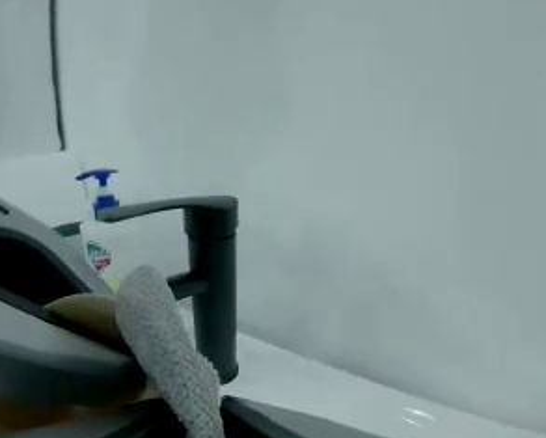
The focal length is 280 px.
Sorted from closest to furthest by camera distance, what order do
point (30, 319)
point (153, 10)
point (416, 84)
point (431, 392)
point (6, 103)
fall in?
point (30, 319)
point (416, 84)
point (431, 392)
point (153, 10)
point (6, 103)

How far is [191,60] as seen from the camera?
0.998 ft

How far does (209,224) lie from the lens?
202 mm

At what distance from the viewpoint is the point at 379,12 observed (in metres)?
0.210

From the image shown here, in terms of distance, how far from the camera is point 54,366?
6.6 cm

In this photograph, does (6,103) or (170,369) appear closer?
(170,369)

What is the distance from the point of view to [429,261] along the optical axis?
233mm

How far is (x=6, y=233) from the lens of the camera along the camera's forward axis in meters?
0.087

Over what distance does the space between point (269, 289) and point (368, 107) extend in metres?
0.211

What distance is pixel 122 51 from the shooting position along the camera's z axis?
35.2 centimetres

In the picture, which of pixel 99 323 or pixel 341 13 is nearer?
pixel 99 323

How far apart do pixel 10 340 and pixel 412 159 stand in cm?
27.1

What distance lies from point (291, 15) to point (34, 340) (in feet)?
1.004

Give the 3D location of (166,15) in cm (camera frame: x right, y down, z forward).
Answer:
(-12.0, -26.2, 30.3)

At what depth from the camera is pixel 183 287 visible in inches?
7.86

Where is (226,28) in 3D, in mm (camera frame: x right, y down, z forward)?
(-42, -205, 275)

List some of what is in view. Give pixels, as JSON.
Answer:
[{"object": "grey cloth", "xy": [183, 416]}]

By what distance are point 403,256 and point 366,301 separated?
5.7 cm
